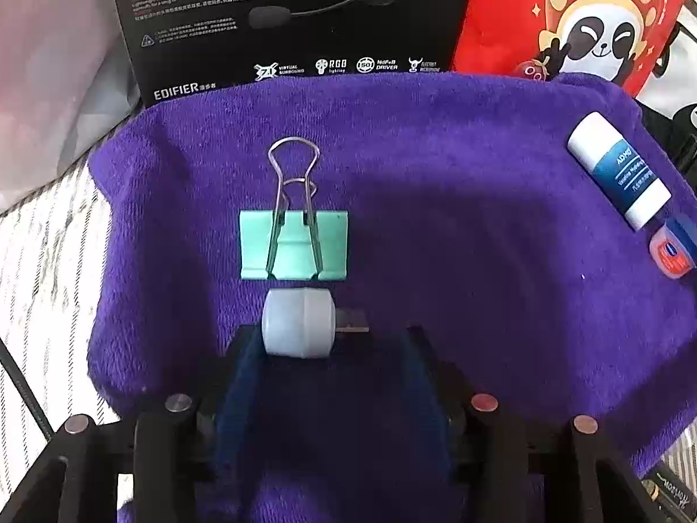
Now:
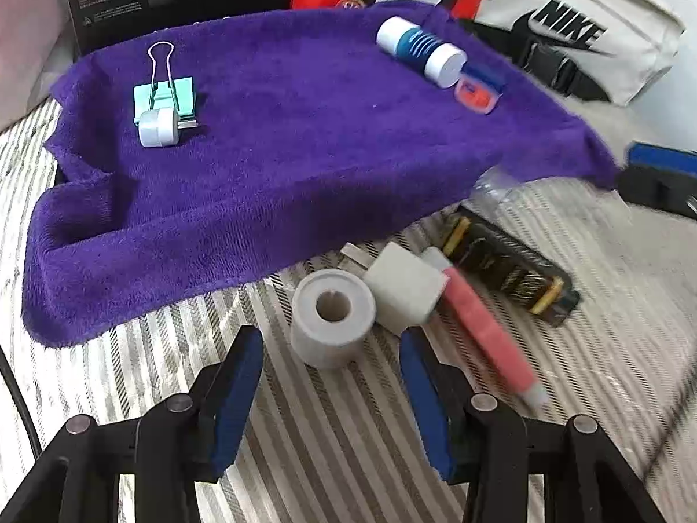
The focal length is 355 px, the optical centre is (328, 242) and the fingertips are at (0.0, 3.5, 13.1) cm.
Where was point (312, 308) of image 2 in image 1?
out of view
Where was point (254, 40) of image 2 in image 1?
[423, 119]
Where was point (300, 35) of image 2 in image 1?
[482, 118]
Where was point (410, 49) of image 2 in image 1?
[616, 175]
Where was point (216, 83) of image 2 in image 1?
[368, 193]
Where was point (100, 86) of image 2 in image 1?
[172, 179]
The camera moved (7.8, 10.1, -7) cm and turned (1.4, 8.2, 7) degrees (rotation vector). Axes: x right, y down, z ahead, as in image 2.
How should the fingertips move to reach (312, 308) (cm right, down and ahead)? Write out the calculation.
In image 1: out of view, so can't triangulate
Estimated depth ≈ 12.1 cm
Right of the camera = (x − centre x) × depth ÷ focal length = (312 − 328) × 12.1 ÷ 355 = -0.5 cm
Down from the camera = (y − centre y) × depth ÷ focal length = (308 − 242) × 12.1 ÷ 355 = 2.2 cm
Offset = (right, down, depth) − fingertips = (-0.5, 2.2, 12.1) − (0.0, 3.5, 13.1) = (-0.5, -1.3, -1.0) cm
Between the fingers? maybe
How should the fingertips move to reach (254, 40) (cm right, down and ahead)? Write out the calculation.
In image 1: (423, 119)
Lens distortion: too large to triangulate
Estimated depth ≈ 25.5 cm
Right of the camera ≈ -6.2 cm
Down from the camera ≈ -16.8 cm
Offset = (right, down, depth) − fingertips = (-6.2, -16.8, 25.5) − (0.0, 3.5, 13.1) = (-6.2, -20.3, 12.4) cm
Between the fingers? no
